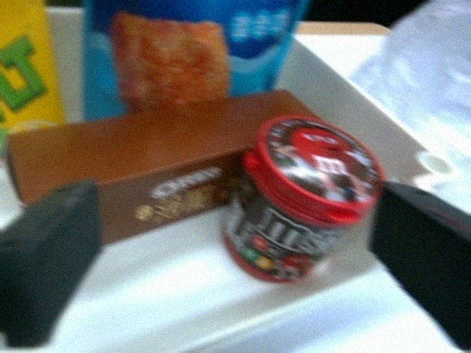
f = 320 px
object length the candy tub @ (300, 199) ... 9.4 centimeters
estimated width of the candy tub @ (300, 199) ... 6.4 centimeters
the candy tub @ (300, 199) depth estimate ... 14.2 centimeters
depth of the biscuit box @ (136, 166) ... 15.9 centimeters
